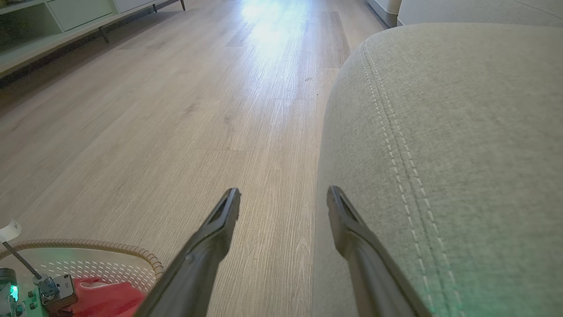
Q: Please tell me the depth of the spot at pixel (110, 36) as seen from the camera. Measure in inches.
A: 65.6 in
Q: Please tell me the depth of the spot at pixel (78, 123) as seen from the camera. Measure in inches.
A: 31.9 in
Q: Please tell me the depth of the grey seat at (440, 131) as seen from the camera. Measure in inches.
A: 4.7 in
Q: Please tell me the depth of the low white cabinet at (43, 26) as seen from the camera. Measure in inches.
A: 40.5 in
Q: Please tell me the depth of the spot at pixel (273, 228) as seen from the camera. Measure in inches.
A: 18.3 in
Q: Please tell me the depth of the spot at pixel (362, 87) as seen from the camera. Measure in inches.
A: 8.1 in
